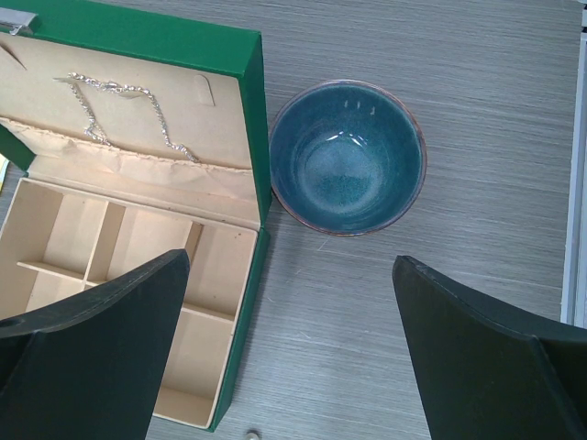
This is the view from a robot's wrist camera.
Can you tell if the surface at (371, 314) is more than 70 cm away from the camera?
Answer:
No.
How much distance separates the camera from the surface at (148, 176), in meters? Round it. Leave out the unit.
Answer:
0.30
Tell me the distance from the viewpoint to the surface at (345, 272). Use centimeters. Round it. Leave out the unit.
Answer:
36
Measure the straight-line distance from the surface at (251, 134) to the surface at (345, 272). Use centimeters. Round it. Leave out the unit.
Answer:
20
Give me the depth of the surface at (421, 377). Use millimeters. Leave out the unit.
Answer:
118
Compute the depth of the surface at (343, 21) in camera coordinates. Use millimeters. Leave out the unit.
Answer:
403
